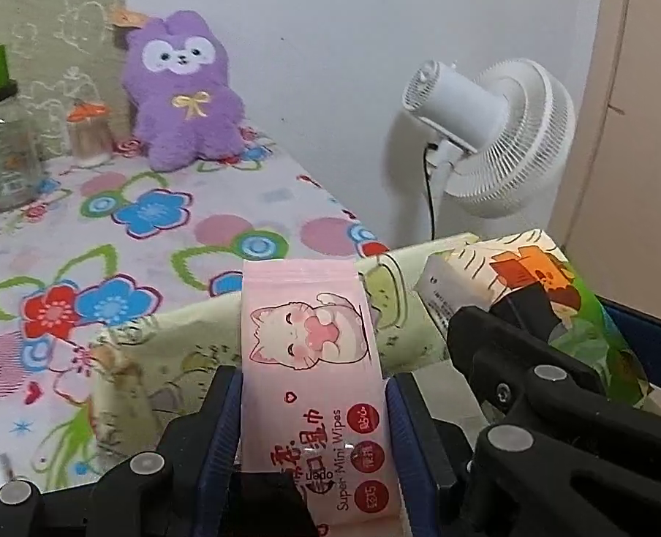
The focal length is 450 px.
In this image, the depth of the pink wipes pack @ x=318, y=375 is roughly 0.122 metres.
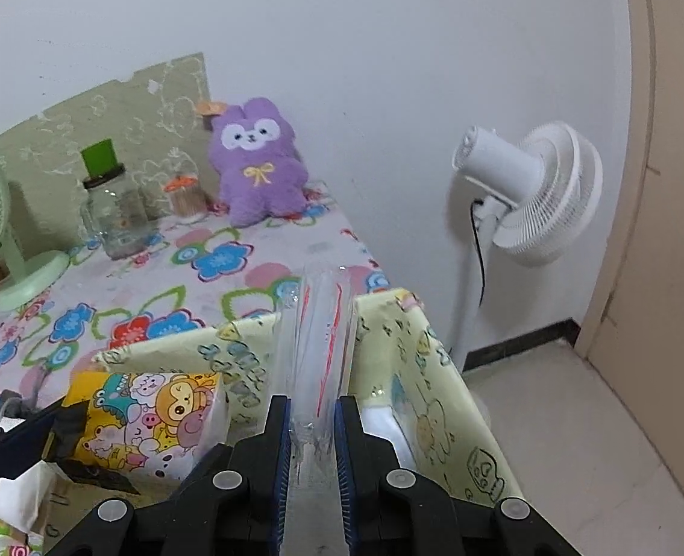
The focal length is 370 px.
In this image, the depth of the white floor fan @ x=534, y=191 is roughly 0.583 metres.
